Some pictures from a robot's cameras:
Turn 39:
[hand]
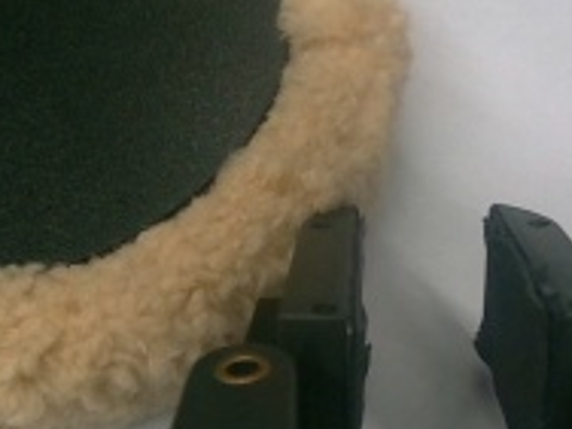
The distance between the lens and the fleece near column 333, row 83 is 10.1 cm.
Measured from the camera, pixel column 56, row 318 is 9.1 cm away.
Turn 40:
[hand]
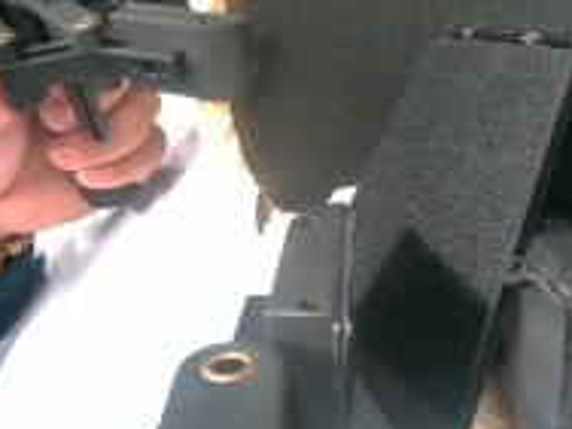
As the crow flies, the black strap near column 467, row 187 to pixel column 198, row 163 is 20.8 cm.
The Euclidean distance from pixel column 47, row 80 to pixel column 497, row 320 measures 16.1 cm.
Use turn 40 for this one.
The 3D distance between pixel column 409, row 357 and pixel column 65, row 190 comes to 22.5 cm.
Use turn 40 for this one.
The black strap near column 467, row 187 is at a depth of 9.6 cm.
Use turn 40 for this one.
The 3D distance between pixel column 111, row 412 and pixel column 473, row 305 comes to 18.0 cm.
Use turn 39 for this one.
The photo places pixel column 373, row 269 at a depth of 12.4 cm.
